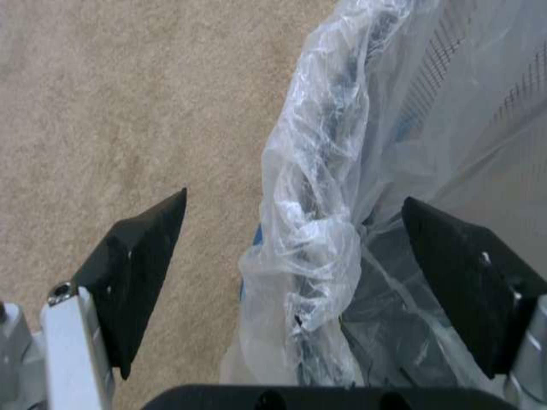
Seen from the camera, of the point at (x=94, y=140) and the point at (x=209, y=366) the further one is the point at (x=94, y=140).
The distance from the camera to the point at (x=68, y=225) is 0.390m.
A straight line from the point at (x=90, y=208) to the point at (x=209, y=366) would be 0.237m long.
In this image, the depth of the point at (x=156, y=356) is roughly 0.340m.
